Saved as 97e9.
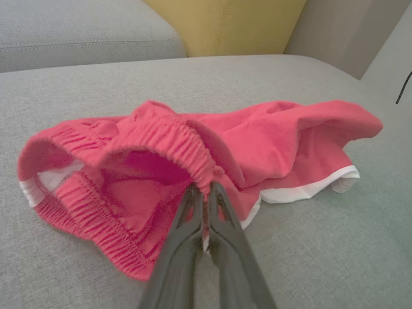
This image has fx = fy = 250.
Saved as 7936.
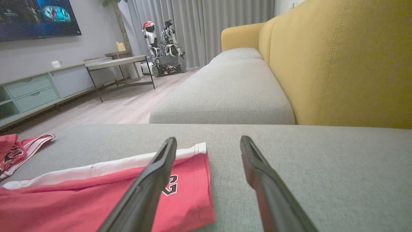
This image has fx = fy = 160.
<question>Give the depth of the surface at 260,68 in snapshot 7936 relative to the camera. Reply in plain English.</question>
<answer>Close to 1001 millimeters.</answer>
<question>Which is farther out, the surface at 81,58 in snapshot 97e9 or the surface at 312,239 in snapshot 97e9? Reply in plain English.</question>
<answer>The surface at 81,58 in snapshot 97e9 sits farther back.</answer>
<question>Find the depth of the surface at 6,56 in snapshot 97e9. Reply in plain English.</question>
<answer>The surface at 6,56 in snapshot 97e9 sits about 431 millimeters away.</answer>
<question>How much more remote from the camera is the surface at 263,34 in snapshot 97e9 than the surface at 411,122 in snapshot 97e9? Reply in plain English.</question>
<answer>The surface at 263,34 in snapshot 97e9 is farther by 219 millimeters.</answer>
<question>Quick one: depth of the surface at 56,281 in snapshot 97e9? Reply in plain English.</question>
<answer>I'd estimate 150 millimeters.</answer>
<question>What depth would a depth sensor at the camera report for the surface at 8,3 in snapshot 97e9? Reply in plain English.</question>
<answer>490 millimeters, roughly.</answer>
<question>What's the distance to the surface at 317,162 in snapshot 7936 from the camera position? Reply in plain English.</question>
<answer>Its depth is about 233 millimeters.</answer>
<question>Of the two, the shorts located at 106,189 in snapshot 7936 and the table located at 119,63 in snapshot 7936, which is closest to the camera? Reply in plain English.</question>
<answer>The nearer one is the shorts.</answer>
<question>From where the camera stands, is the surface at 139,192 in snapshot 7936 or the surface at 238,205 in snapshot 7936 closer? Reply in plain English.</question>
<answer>The surface at 139,192 in snapshot 7936 is nearer.</answer>
